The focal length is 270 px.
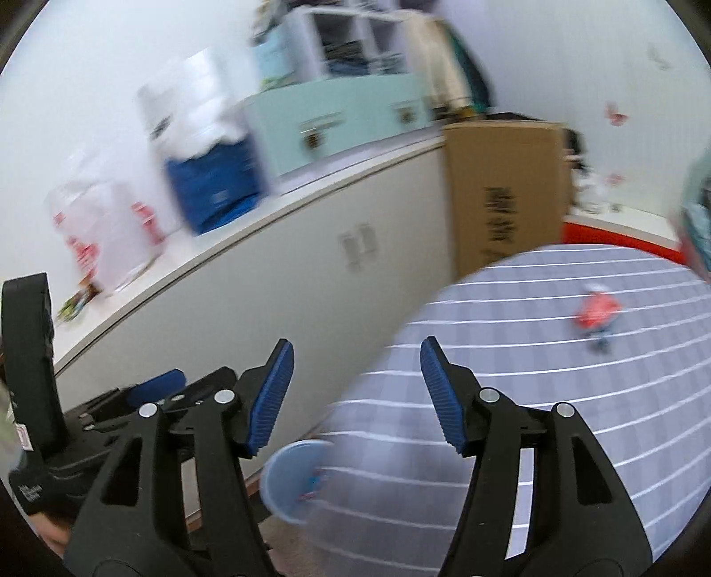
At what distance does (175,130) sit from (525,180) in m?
1.057

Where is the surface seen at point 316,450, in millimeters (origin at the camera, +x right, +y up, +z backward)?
(-113, -490, -640)

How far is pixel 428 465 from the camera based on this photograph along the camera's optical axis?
15.8cm

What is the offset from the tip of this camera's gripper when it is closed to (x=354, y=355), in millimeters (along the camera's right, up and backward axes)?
(-10, -240, -772)

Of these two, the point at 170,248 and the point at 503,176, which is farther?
the point at 503,176

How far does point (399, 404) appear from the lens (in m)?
0.211

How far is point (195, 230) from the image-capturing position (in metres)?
0.636

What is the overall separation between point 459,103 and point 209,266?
1090mm

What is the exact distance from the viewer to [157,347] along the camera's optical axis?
45.7 centimetres

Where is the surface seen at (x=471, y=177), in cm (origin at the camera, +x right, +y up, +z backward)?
(42.3, 35.7, -91.1)

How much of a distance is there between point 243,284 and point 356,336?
0.434m

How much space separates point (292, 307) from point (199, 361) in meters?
0.276

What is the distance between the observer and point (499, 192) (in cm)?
86.1

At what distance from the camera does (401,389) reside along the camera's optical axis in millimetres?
224

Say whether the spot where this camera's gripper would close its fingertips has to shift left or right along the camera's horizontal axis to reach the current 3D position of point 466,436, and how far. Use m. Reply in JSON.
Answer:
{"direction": "right", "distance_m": 0.030}

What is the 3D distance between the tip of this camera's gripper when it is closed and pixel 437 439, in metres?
0.117

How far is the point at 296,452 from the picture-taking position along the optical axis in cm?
62.8

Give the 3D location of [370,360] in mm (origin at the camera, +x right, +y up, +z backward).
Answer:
(51, -317, -974)

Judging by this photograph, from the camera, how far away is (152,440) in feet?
0.156

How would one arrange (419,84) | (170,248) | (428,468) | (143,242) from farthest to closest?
(419,84)
(170,248)
(143,242)
(428,468)

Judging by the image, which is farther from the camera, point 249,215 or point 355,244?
point 355,244

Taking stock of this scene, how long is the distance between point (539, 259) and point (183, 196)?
77.3cm

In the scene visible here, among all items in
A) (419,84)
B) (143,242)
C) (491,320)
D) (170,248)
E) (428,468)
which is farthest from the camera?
(419,84)

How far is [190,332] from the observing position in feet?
1.673

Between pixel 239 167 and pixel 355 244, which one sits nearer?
pixel 239 167

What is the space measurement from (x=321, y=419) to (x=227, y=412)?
938mm

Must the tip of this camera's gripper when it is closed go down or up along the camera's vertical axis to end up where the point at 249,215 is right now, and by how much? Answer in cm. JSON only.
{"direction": "up", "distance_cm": 18.0}
